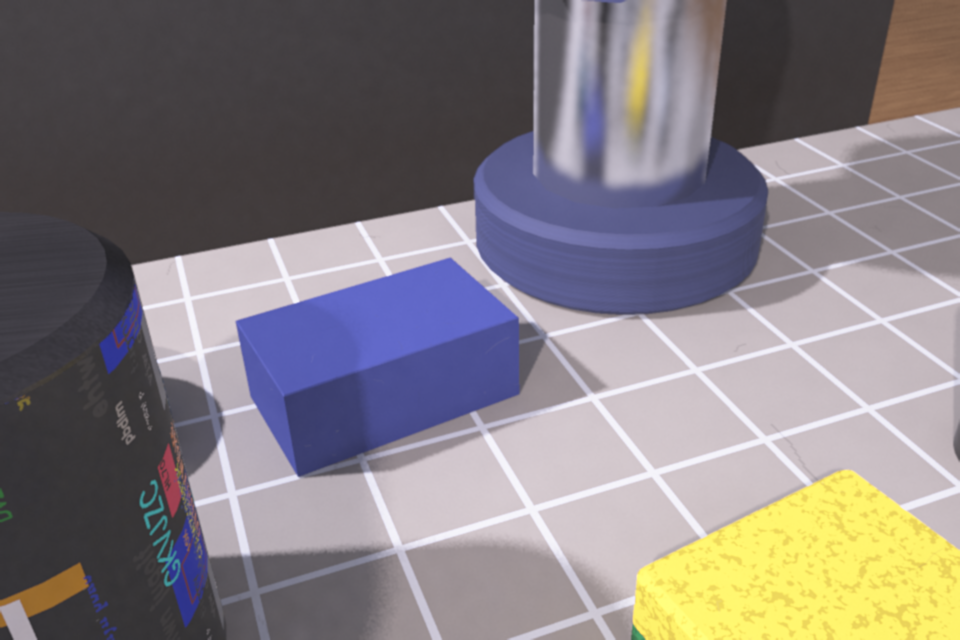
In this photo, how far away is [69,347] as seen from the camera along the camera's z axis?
0.510 feet

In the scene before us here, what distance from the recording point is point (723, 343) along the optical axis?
33.9 cm

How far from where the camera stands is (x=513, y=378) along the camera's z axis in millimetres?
311

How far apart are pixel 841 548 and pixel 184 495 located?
0.501 ft

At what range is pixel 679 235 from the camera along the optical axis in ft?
1.110

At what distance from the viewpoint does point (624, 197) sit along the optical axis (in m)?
0.353

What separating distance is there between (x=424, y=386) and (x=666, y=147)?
0.132 meters

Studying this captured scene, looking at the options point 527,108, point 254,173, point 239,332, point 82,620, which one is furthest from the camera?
point 527,108

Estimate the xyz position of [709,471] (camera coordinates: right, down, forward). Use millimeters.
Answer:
(70, 46, 282)

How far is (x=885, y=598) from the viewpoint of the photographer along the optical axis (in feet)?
0.685

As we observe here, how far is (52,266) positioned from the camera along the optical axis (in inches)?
6.83

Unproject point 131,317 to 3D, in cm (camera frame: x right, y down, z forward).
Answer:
(-6.5, 0.0, 17.2)

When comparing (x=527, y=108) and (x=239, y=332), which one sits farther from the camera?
(x=527, y=108)

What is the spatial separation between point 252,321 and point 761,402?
0.170 metres

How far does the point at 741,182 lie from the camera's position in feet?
1.220

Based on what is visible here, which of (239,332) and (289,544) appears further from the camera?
(239,332)

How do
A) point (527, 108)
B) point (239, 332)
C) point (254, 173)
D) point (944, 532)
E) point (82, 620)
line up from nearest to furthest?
1. point (82, 620)
2. point (944, 532)
3. point (239, 332)
4. point (254, 173)
5. point (527, 108)

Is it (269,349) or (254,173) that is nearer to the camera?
(269,349)

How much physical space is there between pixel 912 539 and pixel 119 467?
0.592 feet

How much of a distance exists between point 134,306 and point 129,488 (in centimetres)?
3.4

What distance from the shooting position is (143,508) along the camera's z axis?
0.180 m

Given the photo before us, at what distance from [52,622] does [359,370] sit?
12.2cm

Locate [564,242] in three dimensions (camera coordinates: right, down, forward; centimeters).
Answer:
(3.1, -2.9, 34.2)
